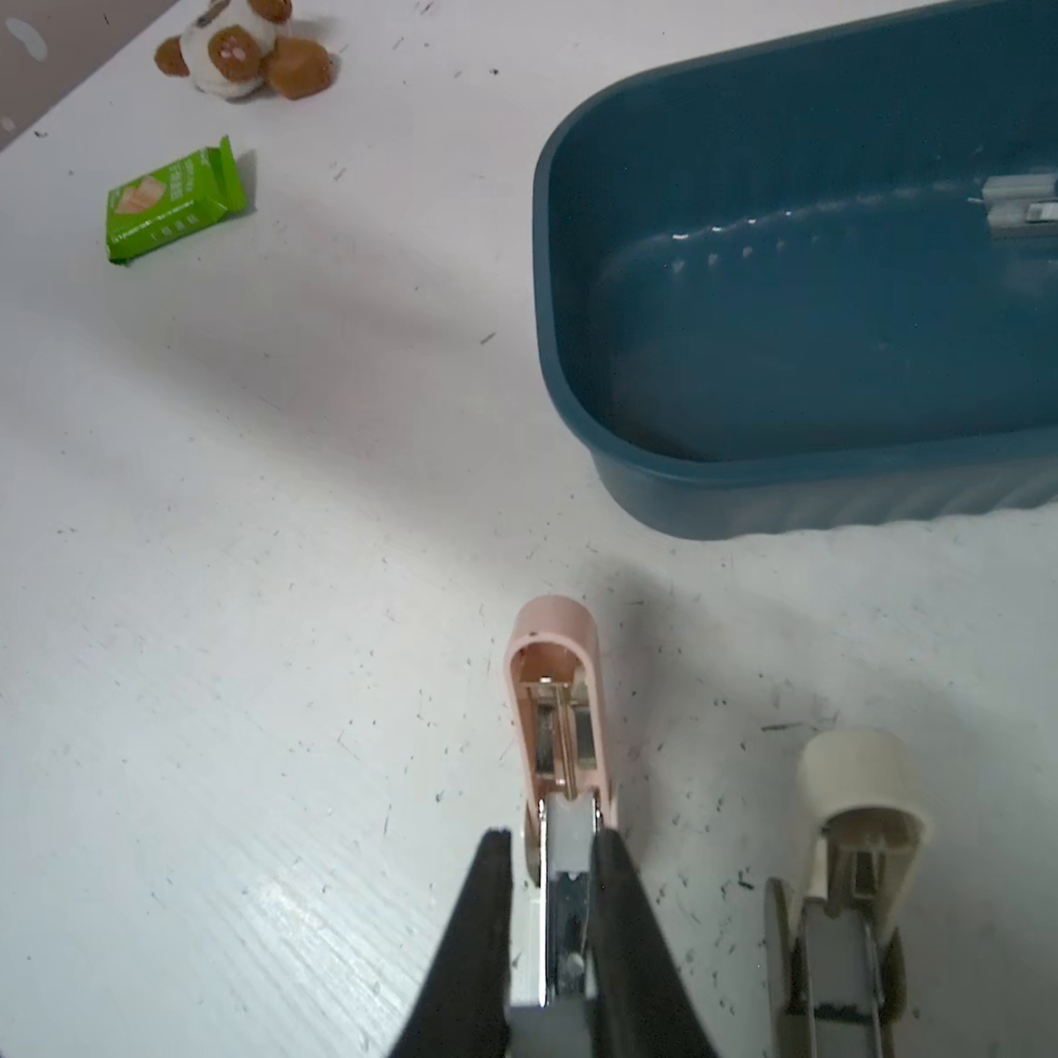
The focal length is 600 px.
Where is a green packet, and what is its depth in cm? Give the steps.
Position in the image: (176, 197)
Edges: (105, 231), (239, 173)
Size in the image = √((239 − 105)² + (231 − 173)²) = 146 px
Real size ≈ 7.9 cm
Depth = focal length × real size ÷ size in the image = 600 × 7.9 ÷ 146 = 32.5 cm
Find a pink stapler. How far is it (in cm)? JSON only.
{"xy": [555, 696], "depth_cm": 14.9}
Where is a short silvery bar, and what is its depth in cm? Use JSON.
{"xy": [568, 820], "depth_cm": 15.3}
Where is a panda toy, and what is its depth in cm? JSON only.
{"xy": [243, 46], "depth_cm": 36.0}
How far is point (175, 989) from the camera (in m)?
0.183
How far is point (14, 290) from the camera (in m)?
0.350
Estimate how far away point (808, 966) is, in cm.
14.1
